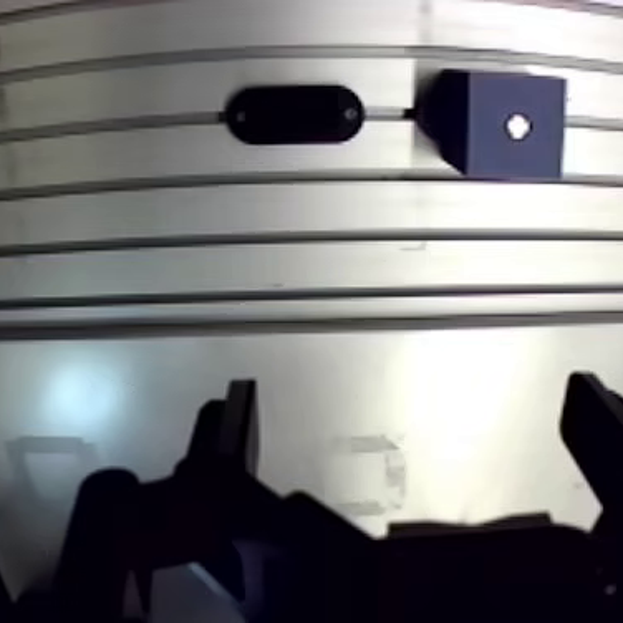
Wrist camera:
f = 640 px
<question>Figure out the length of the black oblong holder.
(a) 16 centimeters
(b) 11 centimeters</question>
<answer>b</answer>
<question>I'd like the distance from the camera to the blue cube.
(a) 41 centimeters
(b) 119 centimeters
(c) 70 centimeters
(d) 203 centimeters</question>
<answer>a</answer>
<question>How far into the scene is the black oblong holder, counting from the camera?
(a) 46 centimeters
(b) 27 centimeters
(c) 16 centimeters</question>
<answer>a</answer>
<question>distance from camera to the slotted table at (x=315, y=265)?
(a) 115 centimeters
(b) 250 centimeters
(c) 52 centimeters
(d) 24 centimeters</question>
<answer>c</answer>
